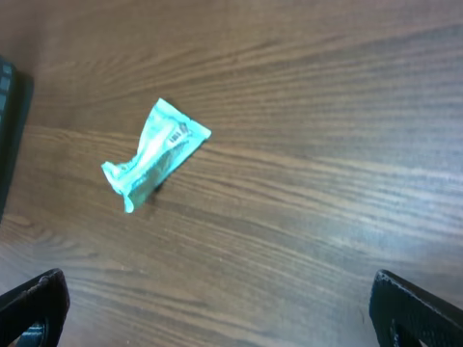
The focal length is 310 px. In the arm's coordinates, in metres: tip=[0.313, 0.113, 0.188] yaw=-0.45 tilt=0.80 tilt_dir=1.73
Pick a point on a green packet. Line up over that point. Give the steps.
Green packet: pixel (174, 135)
Spot straight below the gripper: (337, 255)
Gap right in the image: about -0.158 m
Gap up in the image: about 0.123 m
Image right, in the arm's axes = (cos(yaw), sin(yaw)) = (cos(-0.45), sin(-0.45)) = (0.900, -0.435)
Image up, in the arm's axes = (-sin(yaw), cos(yaw)) = (0.435, 0.900)
Move = gap right * image right + gap up * image up = -0.158 * (0.900, -0.435) + 0.123 * (0.435, 0.900) = (-0.089, 0.179) m
Goal = tip + move = (0.313, 0.113) + (-0.089, 0.179) = (0.224, 0.292) m
Distance to move = sqrt((-0.089)^2 + 0.179^2) = 0.200 m
Lined up to begin with (within 0.02 m)? 0.200 >= 0.02, so no
